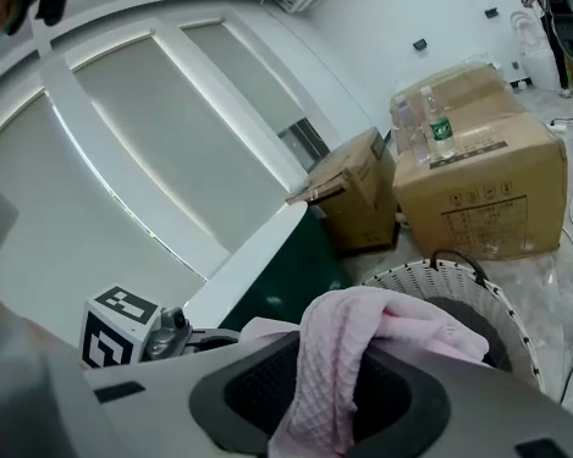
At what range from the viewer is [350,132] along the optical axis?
1.96m

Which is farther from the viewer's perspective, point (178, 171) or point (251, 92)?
point (251, 92)

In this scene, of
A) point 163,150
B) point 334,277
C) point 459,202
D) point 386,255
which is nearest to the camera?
point 459,202

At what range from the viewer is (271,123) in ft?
5.42

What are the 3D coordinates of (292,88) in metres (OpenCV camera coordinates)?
(0.008, -1.492, 1.752)

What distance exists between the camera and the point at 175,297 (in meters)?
1.08

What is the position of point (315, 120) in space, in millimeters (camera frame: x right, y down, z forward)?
(281, -1195, 1878)

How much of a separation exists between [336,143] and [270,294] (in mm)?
1909

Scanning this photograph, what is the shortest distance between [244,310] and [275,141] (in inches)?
51.07

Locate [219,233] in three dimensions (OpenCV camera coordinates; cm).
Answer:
(-46.4, 3.0, 128.2)

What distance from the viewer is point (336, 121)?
6.117ft

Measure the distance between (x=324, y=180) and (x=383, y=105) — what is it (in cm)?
242.0

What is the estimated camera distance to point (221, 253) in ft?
3.65

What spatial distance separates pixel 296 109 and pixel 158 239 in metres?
1.80

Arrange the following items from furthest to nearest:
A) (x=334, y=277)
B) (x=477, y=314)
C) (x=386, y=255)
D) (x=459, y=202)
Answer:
(x=386, y=255) → (x=334, y=277) → (x=459, y=202) → (x=477, y=314)

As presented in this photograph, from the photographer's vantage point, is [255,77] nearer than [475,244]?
No

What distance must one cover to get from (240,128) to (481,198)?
5.253 feet

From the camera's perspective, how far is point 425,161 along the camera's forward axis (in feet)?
1.62

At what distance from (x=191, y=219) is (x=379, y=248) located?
3.603 ft

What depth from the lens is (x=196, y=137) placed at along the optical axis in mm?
1293

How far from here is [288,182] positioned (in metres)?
1.59

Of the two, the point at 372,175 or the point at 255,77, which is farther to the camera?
the point at 255,77

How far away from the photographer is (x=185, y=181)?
47.84 inches
